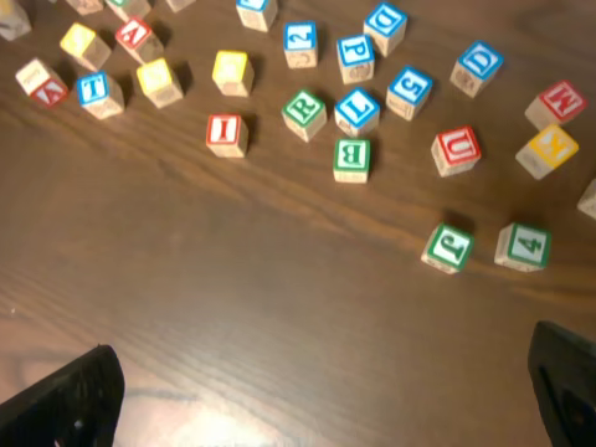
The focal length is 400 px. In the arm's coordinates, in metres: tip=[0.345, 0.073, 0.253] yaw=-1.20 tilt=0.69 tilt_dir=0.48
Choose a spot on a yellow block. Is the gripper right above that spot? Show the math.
Yellow block: pixel (554, 144)
Where the gripper would land: (341, 339)
Offset right in the image ≈ 0.180 m
Offset up in the image ≈ 0.157 m
Image right, in the arm's axes = (cos(yaw), sin(yaw)) = (cos(-1.20), sin(-1.20)) = (0.362, -0.932)
Image up, in the arm's axes = (-sin(yaw), cos(yaw)) = (0.932, 0.362)
Move = offset right × image right + offset up × image up = 0.180 × (0.362, -0.932) + 0.157 × (0.932, 0.362) = (0.211, -0.111) m
Goal = tip + move = (0.345, 0.073) + (0.211, -0.111) = (0.556, -0.038) m
Distance to move = √(0.211² + (-0.111)²) = 0.238 m
Lined up (within 0.02 m)? 0.238 ≥ 0.02, so no
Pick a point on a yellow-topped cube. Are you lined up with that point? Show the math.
Yellow-topped cube: pixel (234, 73)
Where the gripper would land: (341, 339)
Offset right in the image ≈ -0.097 m
Offset up in the image ≈ 0.242 m
Image right, in the arm's axes = (cos(yaw), sin(yaw)) = (cos(-1.20), sin(-1.20)) = (0.362, -0.932)
Image up, in the arm's axes = (-sin(yaw), cos(yaw)) = (0.932, 0.362)
Move = offset right × image right + offset up × image up = -0.097 × (0.362, -0.932) + 0.242 × (0.932, 0.362) = (0.190, 0.178) m
Goal = tip + move = (0.345, 0.073) + (0.190, 0.178) = (0.535, 0.251) m
Distance to move = √(0.190² + 0.178²) = 0.260 m
Lined up (within 0.02 m)? 0.260 ≥ 0.02, so no
